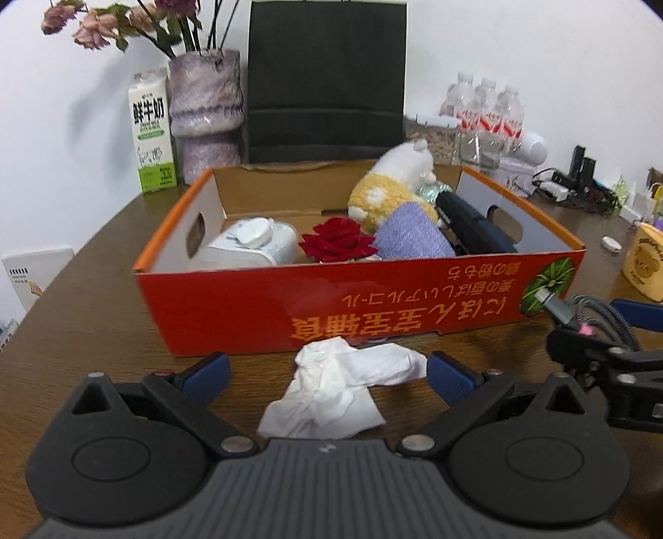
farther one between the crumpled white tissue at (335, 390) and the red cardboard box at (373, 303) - The red cardboard box.
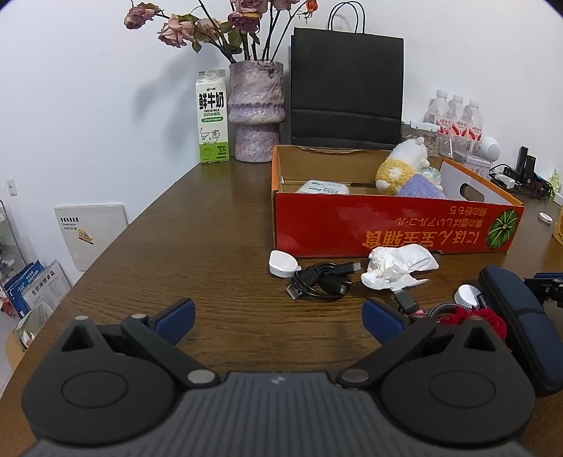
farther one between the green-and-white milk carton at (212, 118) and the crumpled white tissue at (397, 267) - The green-and-white milk carton.
